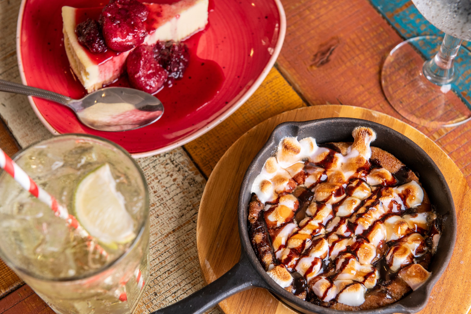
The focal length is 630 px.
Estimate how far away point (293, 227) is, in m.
0.386
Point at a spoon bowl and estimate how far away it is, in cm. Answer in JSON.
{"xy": [117, 109], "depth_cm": 43.9}
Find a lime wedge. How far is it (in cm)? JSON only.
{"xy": [102, 208], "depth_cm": 34.1}
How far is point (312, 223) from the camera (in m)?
0.384
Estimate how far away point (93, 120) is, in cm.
43.3
